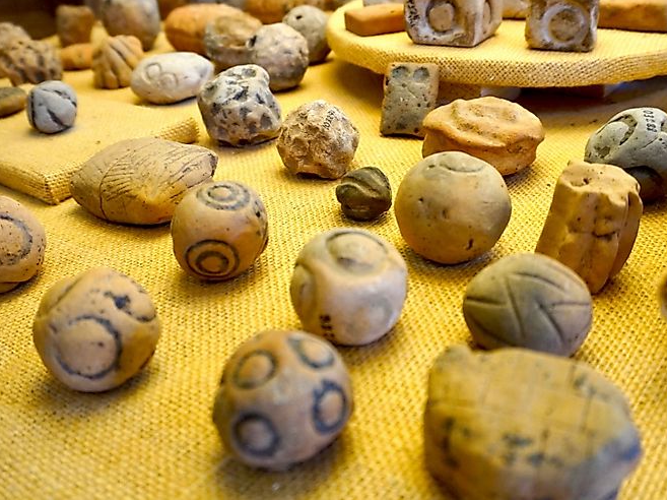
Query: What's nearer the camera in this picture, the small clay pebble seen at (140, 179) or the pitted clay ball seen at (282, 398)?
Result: the pitted clay ball
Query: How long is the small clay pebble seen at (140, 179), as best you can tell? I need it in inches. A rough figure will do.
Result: 2 inches
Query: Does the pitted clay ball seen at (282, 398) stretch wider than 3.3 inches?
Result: no
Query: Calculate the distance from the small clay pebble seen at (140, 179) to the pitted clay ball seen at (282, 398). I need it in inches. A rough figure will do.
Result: 6 inches
